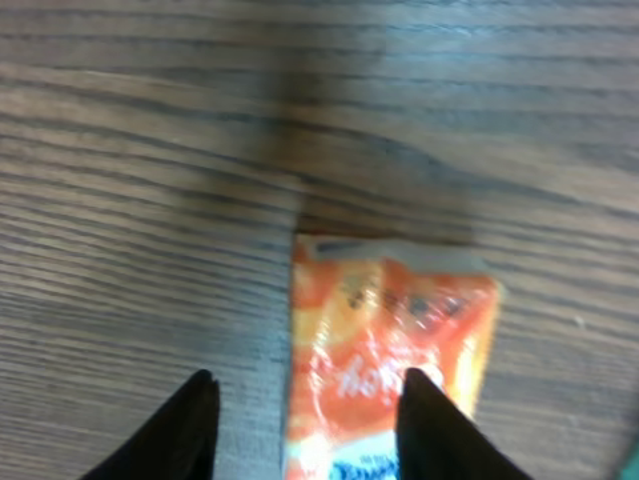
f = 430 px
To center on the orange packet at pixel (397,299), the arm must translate right.
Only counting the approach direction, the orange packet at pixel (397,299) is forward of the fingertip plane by 1 in.
